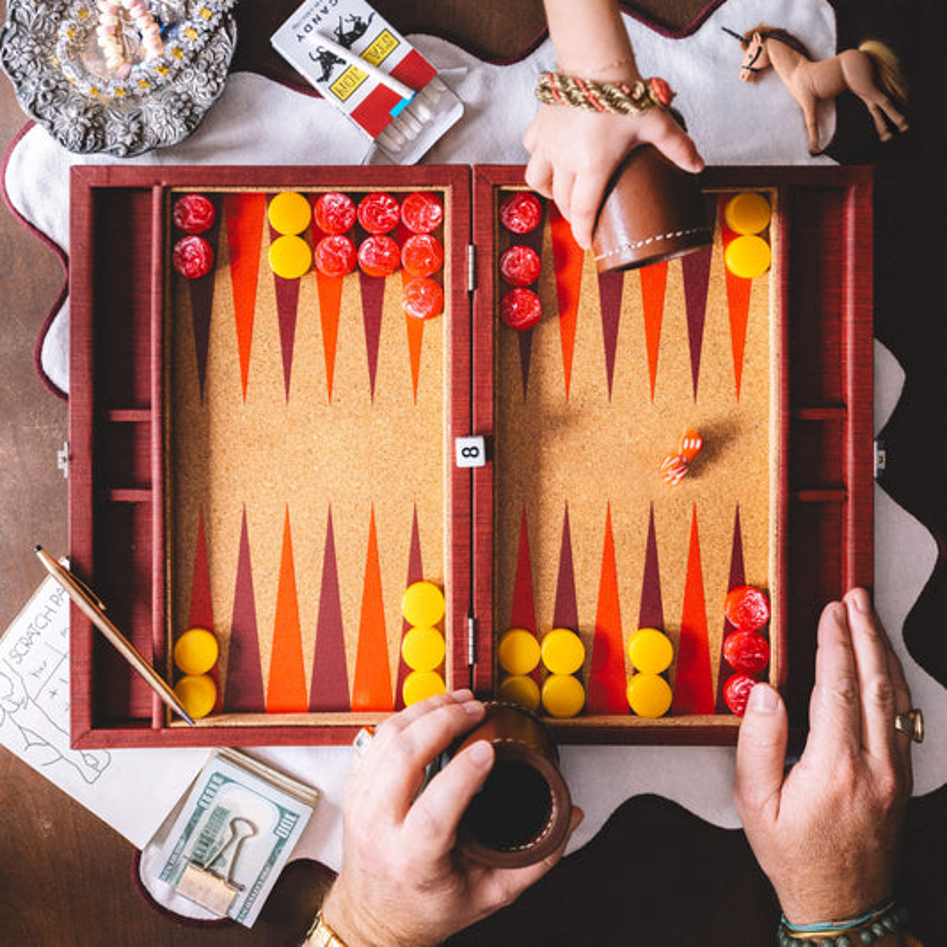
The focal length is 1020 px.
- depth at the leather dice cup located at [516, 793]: 0.539 meters
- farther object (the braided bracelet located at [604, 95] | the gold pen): The gold pen
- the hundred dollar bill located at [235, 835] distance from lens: 0.636 meters
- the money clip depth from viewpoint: 0.638 meters
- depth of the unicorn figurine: 0.616 meters
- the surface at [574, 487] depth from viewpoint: 0.594 meters
